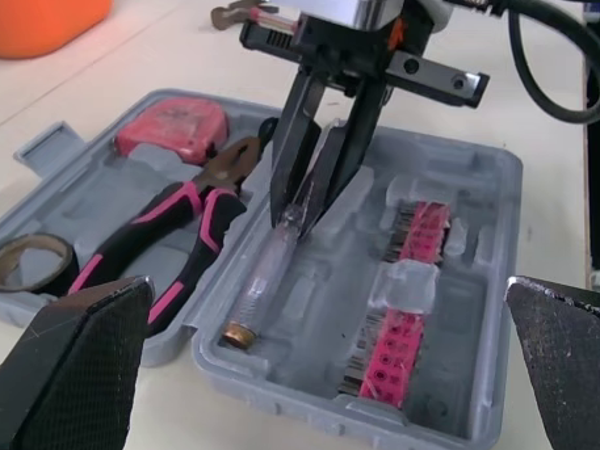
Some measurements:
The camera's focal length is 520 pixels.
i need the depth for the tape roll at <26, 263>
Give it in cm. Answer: 25.0
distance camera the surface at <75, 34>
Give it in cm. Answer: 47.6
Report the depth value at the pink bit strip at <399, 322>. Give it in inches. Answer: 8.5
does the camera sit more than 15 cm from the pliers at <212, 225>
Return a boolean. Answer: true
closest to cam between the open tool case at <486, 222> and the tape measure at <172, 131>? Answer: open tool case
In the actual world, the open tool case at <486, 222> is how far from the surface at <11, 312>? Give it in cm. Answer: 23.4
